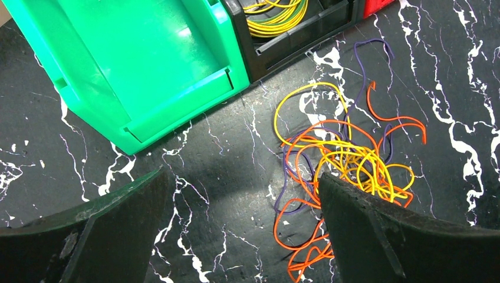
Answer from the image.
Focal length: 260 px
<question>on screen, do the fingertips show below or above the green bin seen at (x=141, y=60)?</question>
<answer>Below.</answer>
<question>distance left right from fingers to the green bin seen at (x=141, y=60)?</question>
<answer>9.6 cm to the left.</answer>
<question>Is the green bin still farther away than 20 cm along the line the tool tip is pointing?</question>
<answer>No.</answer>
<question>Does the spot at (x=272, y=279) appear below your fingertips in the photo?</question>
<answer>Yes.</answer>
